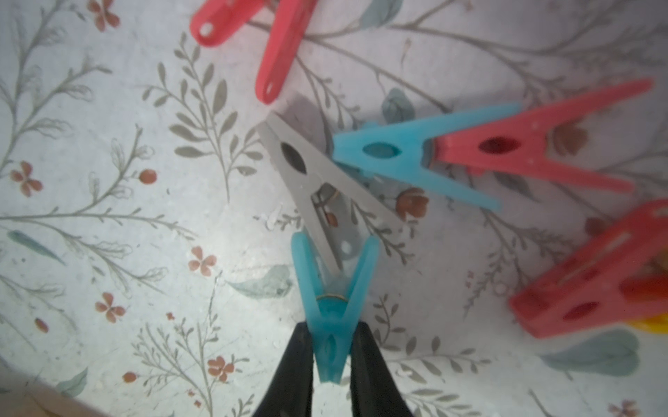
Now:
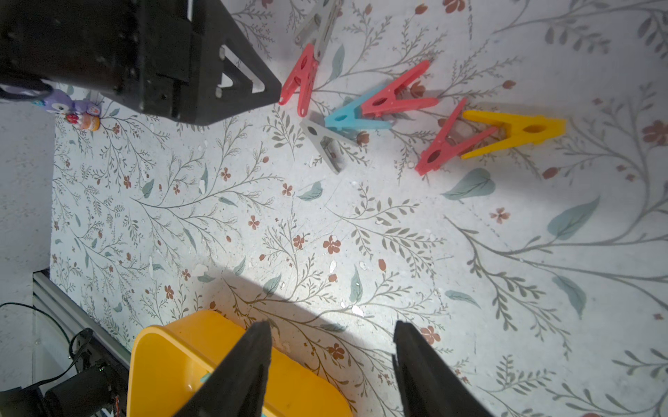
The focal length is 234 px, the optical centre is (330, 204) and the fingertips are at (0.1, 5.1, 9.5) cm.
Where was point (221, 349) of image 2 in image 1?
out of view
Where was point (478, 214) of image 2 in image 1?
[589, 400]
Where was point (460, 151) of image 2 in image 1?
[637, 320]
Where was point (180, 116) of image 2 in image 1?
out of view
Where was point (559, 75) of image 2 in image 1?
out of view
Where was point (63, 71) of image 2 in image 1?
out of view
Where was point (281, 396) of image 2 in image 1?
out of view
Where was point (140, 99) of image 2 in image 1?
out of view
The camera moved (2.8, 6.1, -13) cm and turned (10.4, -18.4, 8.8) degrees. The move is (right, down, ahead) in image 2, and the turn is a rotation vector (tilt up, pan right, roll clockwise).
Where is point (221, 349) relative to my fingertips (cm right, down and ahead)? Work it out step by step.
Match in image 1: out of view, so can't triangulate
Depth by eye ≈ 22.3 cm
Right of the camera ≈ -10.5 cm
Down from the camera ≈ 12.9 cm
From the fingertips = (right, down, depth) - fingertips = (-10.5, 12.9, 22.3) - (0.1, 5.1, 9.5) = (-10.6, 7.8, 12.8) cm
Is that point where the fingertips would close? no
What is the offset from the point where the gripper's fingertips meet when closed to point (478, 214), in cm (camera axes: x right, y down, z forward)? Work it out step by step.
Match in image 1: (589, 400)
Lens distortion: small
With the camera's turn undone = (589, 400) rotated by (-10.4, 18.4, -8.8) degrees = (1121, 619)
Disparity in x = 1121 - 478 = 643 px
Pixels from centre = 1121 - 330 = 791 px
Depth = (focal length * move right - pixels from centre * move ahead) / disparity = (234 * 2.8 - 791 * (-13)) / 643 = (655.2 - (-10283)) / 643 = 10938.2 / 643 = 17.0 cm
Right of the camera = (x - centre x) * depth / focal length = (478 - 330) * 17.0 / 234 = 10.8 cm
Down from the camera = (y - centre y) * depth / focal length = (214 - 204) * 17.0 / 234 = 0.7 cm
From the fingertips = (right, down, depth) - fingertips = (10.8, 0.7, 17.0) - (0.1, 5.1, 9.5) = (10.7, -4.4, 7.5) cm
Is that point where the fingertips would close? no
